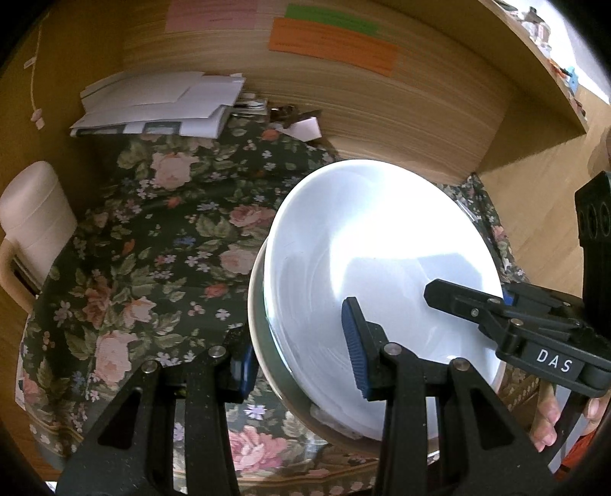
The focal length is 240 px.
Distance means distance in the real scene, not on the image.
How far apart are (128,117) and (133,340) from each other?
0.742 feet

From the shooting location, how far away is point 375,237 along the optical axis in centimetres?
14.8

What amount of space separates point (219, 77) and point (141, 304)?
0.968ft

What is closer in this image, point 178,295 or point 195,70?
point 178,295

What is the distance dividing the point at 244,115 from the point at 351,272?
0.230 m

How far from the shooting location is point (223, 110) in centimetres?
20.0

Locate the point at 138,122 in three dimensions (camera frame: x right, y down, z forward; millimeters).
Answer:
(-175, -130, 173)

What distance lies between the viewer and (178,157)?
0.234 meters

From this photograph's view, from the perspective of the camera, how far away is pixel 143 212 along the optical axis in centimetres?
25.6

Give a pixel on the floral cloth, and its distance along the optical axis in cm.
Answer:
[153, 248], 22.7 cm

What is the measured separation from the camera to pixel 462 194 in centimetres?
48.5

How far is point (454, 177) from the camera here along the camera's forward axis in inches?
18.76

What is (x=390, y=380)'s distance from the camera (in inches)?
2.52

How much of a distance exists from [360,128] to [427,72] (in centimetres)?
18.1

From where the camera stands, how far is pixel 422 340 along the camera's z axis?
0.126 metres

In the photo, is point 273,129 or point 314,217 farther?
point 273,129

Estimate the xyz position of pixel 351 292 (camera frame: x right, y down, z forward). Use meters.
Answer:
(0.027, 0.027, 0.134)

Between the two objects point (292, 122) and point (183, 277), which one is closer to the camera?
point (183, 277)
